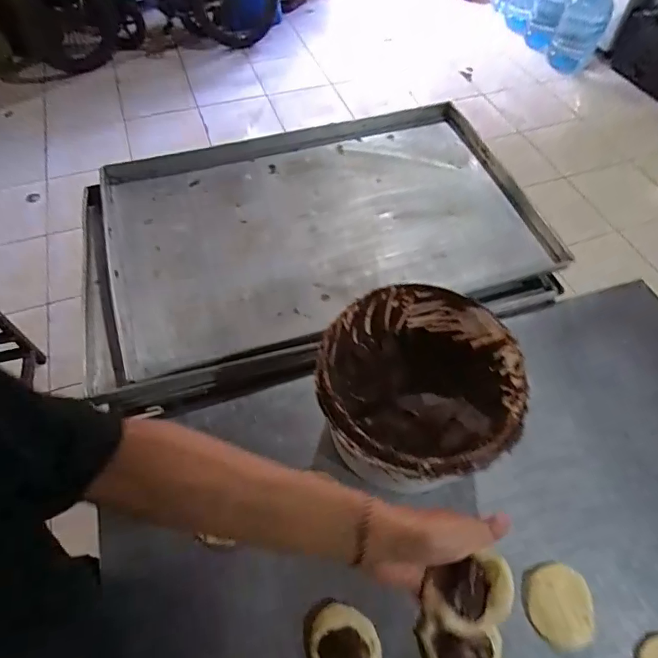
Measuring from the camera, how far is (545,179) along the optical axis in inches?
88.47

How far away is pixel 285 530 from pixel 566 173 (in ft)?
8.033

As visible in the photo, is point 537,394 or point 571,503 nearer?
point 571,503

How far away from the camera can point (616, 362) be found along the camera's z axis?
688mm

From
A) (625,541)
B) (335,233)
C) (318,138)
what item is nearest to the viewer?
(625,541)

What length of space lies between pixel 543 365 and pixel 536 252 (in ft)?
0.650

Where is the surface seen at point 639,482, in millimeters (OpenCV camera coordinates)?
(408, 201, 588)

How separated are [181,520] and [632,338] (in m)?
0.697

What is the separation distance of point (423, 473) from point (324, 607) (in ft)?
0.646

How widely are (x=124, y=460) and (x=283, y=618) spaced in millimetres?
276

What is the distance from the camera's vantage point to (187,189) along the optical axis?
2.723 feet

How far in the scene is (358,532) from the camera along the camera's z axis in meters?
0.344

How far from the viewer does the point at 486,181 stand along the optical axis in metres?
0.836

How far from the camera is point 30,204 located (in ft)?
6.996

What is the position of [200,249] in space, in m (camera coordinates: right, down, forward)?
(-0.212, -0.132, 0.754)

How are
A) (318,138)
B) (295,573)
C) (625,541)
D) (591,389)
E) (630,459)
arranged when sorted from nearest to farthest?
(295,573), (625,541), (630,459), (591,389), (318,138)

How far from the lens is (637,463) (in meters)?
0.602

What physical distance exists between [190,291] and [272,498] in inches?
18.17

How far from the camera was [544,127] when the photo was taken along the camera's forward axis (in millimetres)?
2483

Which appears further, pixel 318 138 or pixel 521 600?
pixel 318 138

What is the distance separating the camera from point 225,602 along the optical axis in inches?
18.94

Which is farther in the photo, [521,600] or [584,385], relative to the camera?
[584,385]

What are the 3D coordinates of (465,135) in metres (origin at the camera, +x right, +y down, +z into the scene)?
(0.278, -0.391, 0.916)
